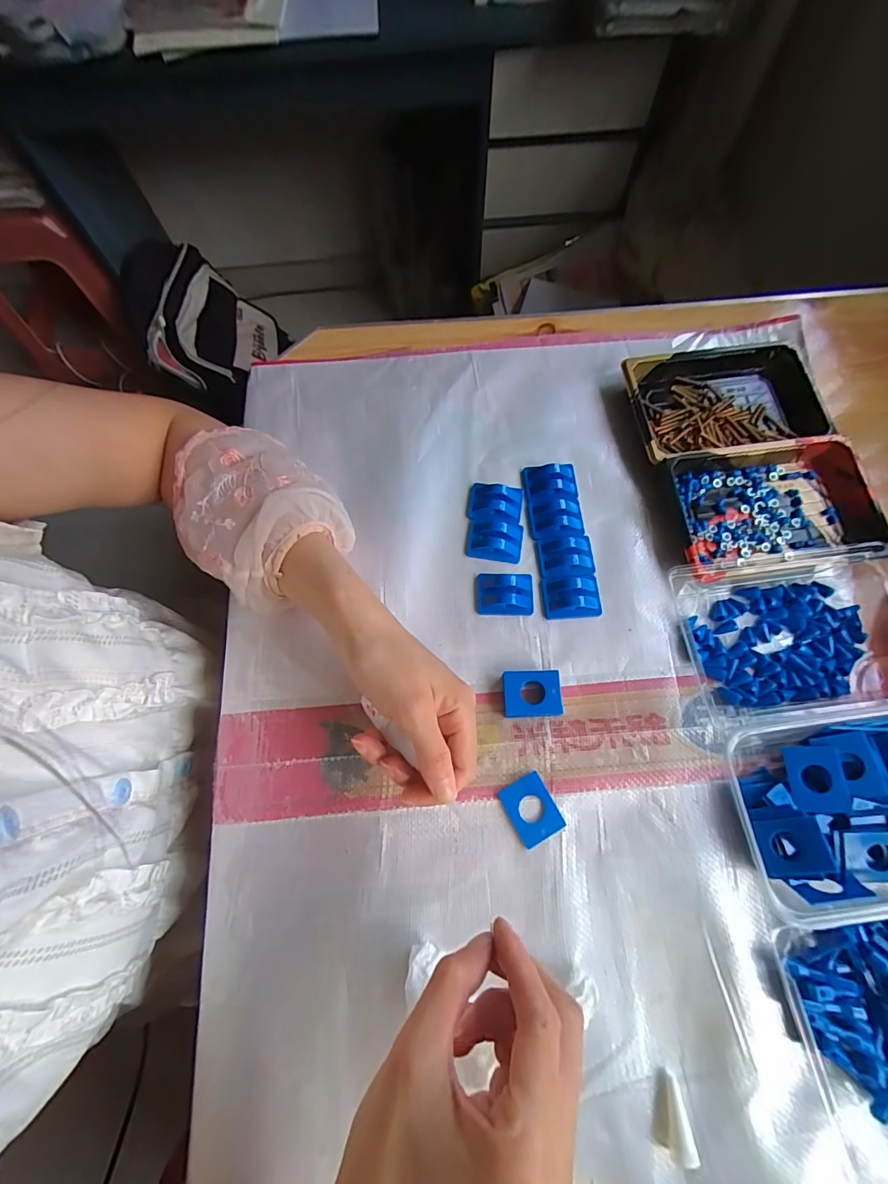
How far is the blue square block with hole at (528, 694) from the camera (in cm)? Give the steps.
Opposite edges: (502, 693), (561, 693)
Actual size: about 4.3 cm
Size in the image = 561 - 502 = 59 px
Focal length: about 460 px
Distance = focal length * actual size / size in the image = 460 * 4.3 / 59 = 33.5 cm
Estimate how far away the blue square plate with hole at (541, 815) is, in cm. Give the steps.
Opposite edges: (515, 780), (548, 839)
Actual size: about 4.7 cm
Size in the image = sqrt((548 - 515)^2 + (839 - 780)^2) = 68 px
Distance = focal length * actual size / size in the image = 460 * 4.7 / 68 = 31.8 cm
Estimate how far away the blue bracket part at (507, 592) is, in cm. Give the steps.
Opposite edges: (475, 594), (533, 594)
Actual size: about 4.6 cm
Size in the image = 533 - 475 = 58 px
Distance = focal length * actual size / size in the image = 460 * 4.6 / 58 = 36.5 cm
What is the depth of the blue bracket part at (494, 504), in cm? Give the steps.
Opposite edges: (467, 503), (522, 503)
Actual size: about 4.7 cm
Size in the image = 522 - 467 = 55 px
Distance = focal length * actual size / size in the image = 460 * 4.7 / 55 = 39.3 cm
